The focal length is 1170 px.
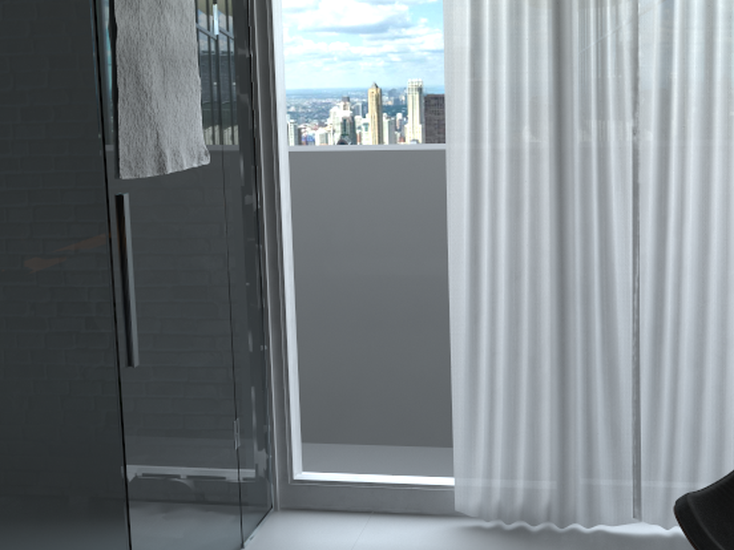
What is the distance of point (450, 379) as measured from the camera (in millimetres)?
4103

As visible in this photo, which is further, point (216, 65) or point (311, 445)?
point (311, 445)

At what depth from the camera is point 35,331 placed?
9.88ft

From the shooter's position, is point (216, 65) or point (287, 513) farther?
point (287, 513)

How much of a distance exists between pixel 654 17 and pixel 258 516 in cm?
213

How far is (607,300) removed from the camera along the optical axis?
3.77 m

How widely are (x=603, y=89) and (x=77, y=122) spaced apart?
165 centimetres

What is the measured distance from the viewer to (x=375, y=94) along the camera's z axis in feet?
13.0

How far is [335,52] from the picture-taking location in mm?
3982

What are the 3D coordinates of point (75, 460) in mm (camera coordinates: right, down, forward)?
(-744, 472, 3051)

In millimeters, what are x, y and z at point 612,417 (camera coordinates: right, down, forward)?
(808, 470, 3849)

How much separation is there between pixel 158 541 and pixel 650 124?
1.96 m

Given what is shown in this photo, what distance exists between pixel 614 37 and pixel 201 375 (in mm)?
1644

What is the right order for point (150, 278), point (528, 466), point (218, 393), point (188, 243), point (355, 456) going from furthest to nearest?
point (355, 456)
point (528, 466)
point (218, 393)
point (188, 243)
point (150, 278)

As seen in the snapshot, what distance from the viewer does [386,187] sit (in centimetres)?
403

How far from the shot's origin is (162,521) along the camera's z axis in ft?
10.7

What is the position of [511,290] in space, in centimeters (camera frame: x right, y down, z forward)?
(47, 5, 384)

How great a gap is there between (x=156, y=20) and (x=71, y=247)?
670mm

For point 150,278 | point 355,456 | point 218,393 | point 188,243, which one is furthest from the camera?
point 355,456

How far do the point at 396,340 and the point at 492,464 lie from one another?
1.77 ft

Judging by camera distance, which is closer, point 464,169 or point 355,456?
point 464,169

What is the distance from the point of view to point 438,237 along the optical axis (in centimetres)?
402

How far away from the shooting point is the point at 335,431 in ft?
13.9
